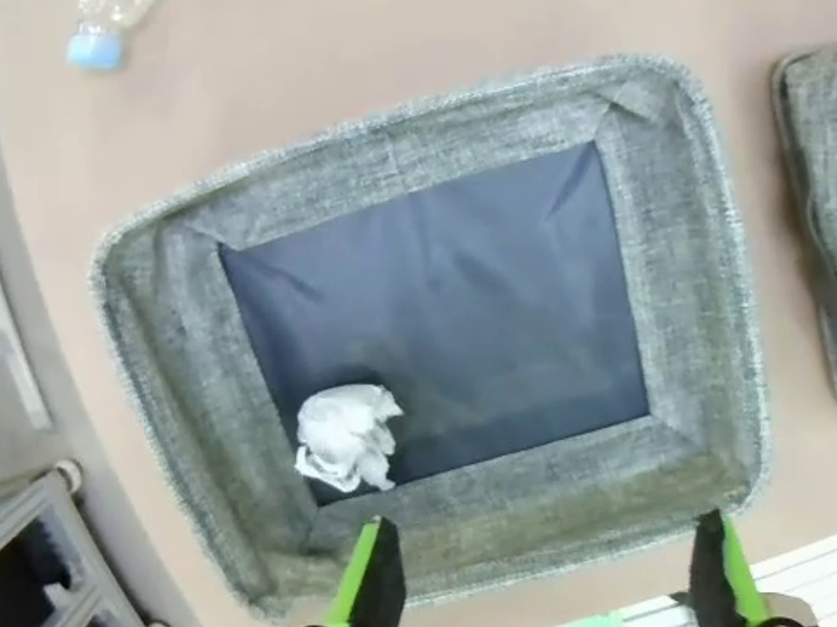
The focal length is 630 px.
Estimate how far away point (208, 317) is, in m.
0.319
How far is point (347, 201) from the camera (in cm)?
30.5
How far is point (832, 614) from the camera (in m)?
0.595
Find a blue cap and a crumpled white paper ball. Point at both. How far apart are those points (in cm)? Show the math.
Blue cap: pixel (97, 45), depth ≈ 24.9 cm
Crumpled white paper ball: pixel (345, 439), depth ≈ 31.8 cm
Gap across the image ≈ 25.0 cm
Depth gap = 31.8 - 24.9 = 6.9 cm
Total distance = √(gap across the image² + depth gap²) = √(25.0² + 6.9²) = 25.9 cm
